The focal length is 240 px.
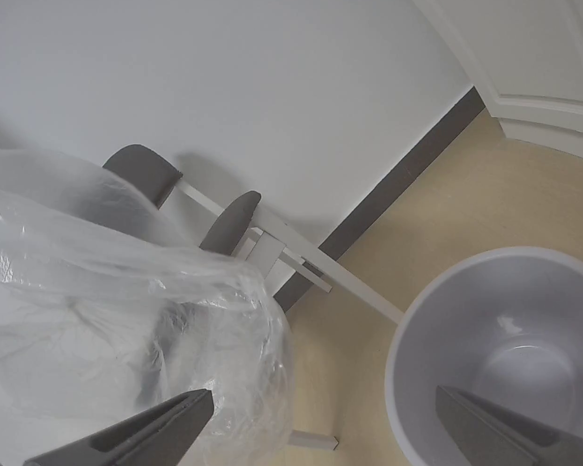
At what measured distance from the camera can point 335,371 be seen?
1.862ft

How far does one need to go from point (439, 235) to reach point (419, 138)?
14.75 inches

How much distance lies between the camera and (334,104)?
68.8 centimetres

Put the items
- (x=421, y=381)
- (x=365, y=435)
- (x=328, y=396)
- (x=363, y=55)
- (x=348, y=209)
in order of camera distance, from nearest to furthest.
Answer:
(x=421, y=381), (x=365, y=435), (x=328, y=396), (x=363, y=55), (x=348, y=209)

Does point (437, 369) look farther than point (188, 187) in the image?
No

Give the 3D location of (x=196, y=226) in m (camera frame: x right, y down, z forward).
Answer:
(-0.323, -0.027, 0.814)

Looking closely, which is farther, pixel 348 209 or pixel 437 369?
pixel 348 209

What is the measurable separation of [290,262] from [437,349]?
55.5 cm

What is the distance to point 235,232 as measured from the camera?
319mm

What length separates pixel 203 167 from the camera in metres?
0.745

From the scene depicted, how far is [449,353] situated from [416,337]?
76 mm

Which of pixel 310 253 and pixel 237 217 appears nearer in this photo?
pixel 237 217

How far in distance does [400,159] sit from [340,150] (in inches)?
8.36

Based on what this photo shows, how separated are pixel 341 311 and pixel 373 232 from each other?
0.299 meters

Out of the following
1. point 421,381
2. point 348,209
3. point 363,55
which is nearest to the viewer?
point 421,381

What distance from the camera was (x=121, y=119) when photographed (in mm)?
657

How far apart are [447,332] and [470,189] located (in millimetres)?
493

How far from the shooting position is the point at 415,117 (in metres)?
0.705

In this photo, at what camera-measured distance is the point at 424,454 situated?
134mm

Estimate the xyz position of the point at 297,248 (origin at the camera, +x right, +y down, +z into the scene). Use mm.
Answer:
(9, 24, 375)

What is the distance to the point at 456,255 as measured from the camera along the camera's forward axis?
1.583ft

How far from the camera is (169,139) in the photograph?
2.296ft

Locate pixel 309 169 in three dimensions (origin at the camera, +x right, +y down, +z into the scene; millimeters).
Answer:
(54, -202, 767)
